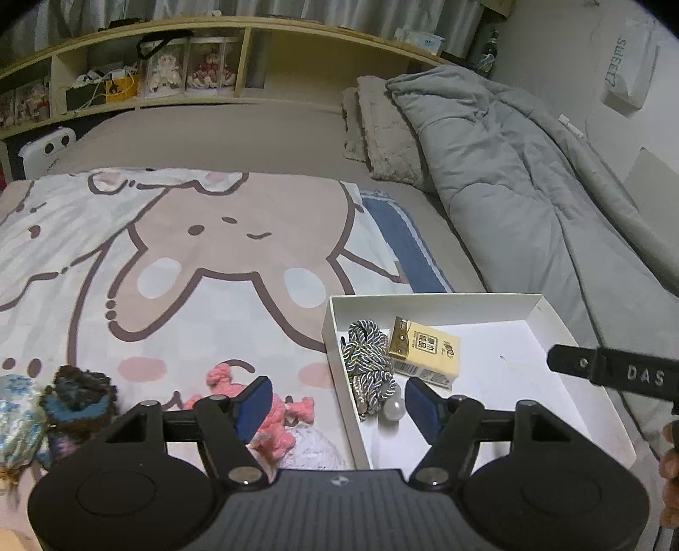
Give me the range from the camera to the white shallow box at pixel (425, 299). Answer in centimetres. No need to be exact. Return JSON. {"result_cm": 32}
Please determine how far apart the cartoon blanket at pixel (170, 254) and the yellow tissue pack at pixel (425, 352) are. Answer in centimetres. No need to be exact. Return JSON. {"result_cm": 31}
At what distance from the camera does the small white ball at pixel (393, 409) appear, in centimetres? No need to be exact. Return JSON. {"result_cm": 24}
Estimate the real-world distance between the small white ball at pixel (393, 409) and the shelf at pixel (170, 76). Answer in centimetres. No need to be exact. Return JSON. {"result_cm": 116}
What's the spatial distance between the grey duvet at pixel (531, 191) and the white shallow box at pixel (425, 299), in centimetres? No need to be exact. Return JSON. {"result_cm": 40}
